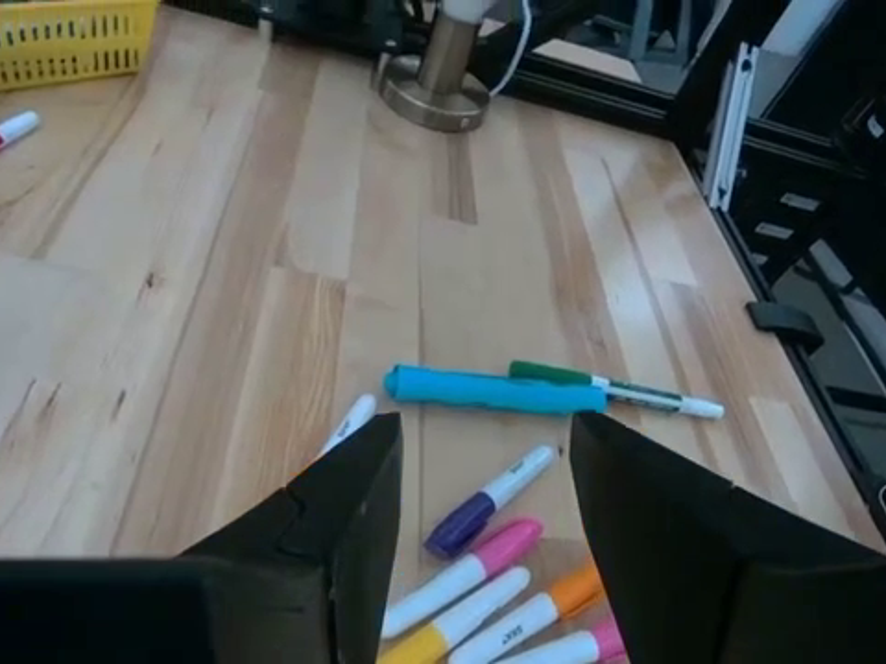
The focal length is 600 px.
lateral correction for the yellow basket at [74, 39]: left
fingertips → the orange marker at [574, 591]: 7 inches
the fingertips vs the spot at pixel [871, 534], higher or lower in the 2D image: higher
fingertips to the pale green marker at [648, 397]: 10 inches
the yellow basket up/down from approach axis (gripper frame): up by 4 inches
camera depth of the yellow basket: 15 inches
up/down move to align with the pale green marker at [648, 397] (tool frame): down by 4 inches
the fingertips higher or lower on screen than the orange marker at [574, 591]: higher
